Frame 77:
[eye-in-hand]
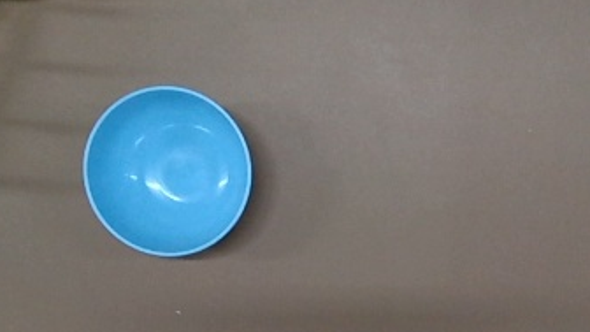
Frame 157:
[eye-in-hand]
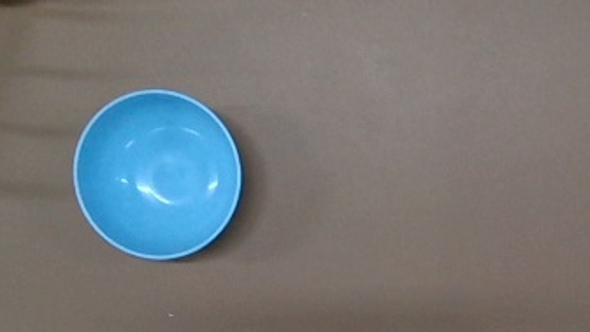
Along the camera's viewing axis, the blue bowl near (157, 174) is 58.1 centimeters out.
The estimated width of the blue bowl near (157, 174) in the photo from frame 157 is 13.3 centimeters.
